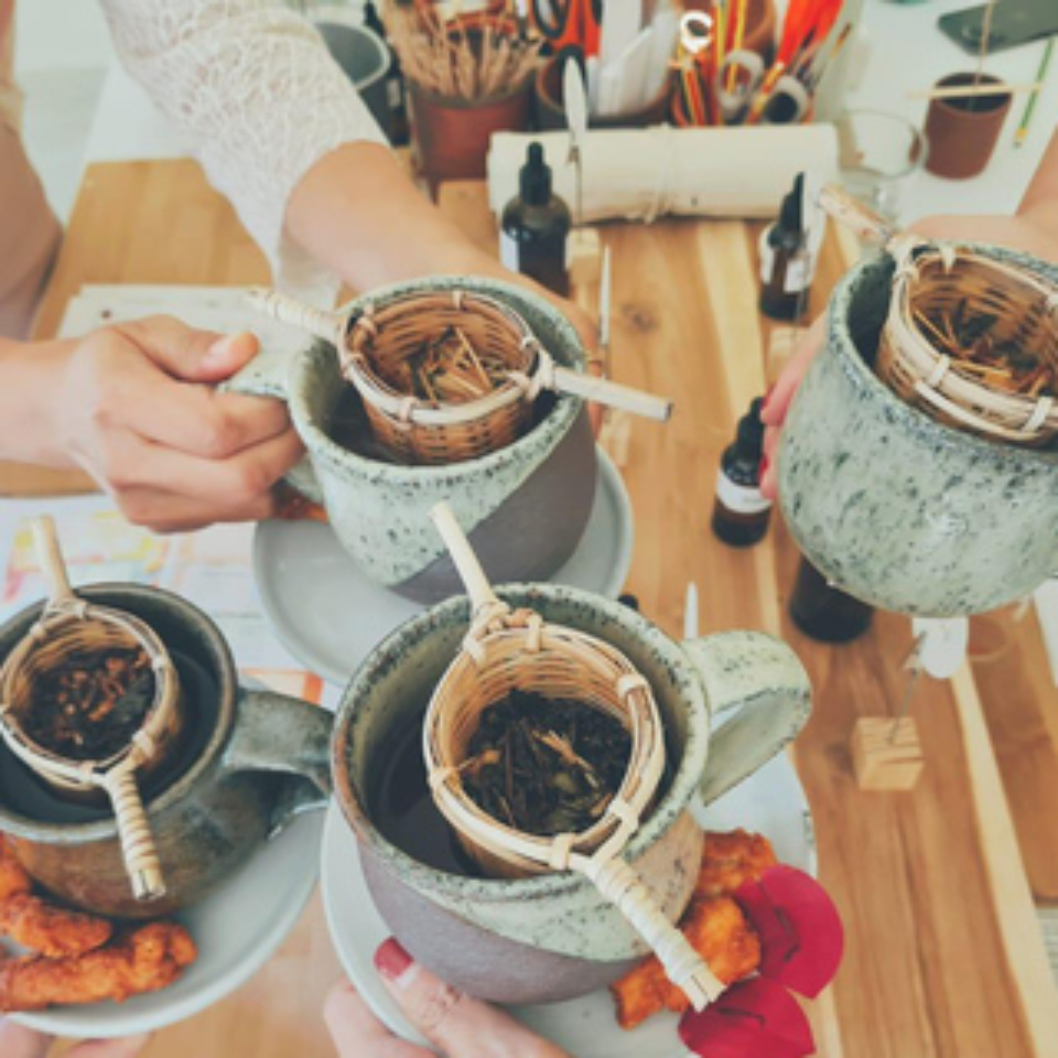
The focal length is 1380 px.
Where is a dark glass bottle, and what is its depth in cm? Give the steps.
Location: (537, 226)
Endpoints: (530, 147), (543, 285)
Apparent size = sqrt((543 - 530)**2 + (285 - 147)**2) = 139 px
Physical size ~ 8.2 cm
Depth = focal length * physical size / apparent size = 1380 * 8.2 / 139 = 81.4 cm
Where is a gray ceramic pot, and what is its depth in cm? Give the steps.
Location: (560, 907)
Endpoints: (378, 910), (788, 649)
Apparent size = sqrt((788 - 378)**2 + (910 - 649)**2) = 486 px
Physical size ~ 14.5 cm
Depth = focal length * physical size / apparent size = 1380 * 14.5 / 486 = 41.2 cm
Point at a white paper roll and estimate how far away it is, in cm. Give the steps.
Location: (669, 170)
Endpoints: (487, 176), (834, 166)
Apparent size = sqrt((834 - 487)**2 + (176 - 166)**2) = 347 px
Physical size ~ 21.5 cm
Depth = focal length * physical size / apparent size = 1380 * 21.5 / 347 = 85.5 cm
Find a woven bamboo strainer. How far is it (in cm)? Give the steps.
Location: (550, 676)
Endpoints: (438, 510), (695, 1006)
Apparent size = sqrt((695 - 438)**2 + (1006 - 510)**2) = 559 px
Physical size ~ 16.5 cm
Depth = focal length * physical size / apparent size = 1380 * 16.5 / 559 = 40.7 cm
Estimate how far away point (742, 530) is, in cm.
68.8
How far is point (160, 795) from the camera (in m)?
0.451
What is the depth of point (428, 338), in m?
0.515
